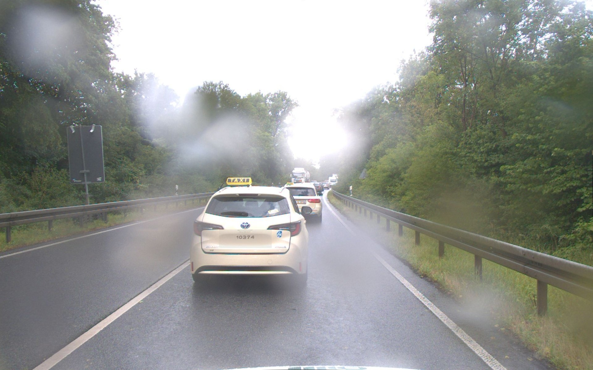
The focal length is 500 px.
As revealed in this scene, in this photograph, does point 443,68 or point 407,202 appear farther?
point 407,202

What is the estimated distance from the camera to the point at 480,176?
18494 mm

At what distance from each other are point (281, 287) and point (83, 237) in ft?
28.0

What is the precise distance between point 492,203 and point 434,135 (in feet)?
25.0

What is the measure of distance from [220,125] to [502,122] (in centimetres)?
4382

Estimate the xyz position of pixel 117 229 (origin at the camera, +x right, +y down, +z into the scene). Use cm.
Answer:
(-586, 146, 1588)

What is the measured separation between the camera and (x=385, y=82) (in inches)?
1899

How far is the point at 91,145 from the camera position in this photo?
59.8ft

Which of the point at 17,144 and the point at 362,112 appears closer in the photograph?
the point at 17,144

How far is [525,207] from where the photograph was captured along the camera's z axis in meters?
13.3

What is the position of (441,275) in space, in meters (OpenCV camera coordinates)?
(2.13, 1.36, 7.61)

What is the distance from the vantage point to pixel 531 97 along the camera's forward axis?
13723 mm

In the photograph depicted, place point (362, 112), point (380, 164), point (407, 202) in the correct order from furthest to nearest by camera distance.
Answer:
point (362, 112) > point (380, 164) > point (407, 202)

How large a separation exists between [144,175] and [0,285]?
23642mm

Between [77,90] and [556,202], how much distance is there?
16731 mm

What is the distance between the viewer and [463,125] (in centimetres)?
2192

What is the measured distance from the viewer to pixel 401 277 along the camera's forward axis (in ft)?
26.7

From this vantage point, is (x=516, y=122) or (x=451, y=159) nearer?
(x=516, y=122)

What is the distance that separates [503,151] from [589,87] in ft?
25.9

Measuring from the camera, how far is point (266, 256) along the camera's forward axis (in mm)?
6639

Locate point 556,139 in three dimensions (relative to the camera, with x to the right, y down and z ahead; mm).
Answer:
(6178, -986, 12089)

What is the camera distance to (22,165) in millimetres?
19412

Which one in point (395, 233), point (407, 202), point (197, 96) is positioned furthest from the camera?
point (197, 96)
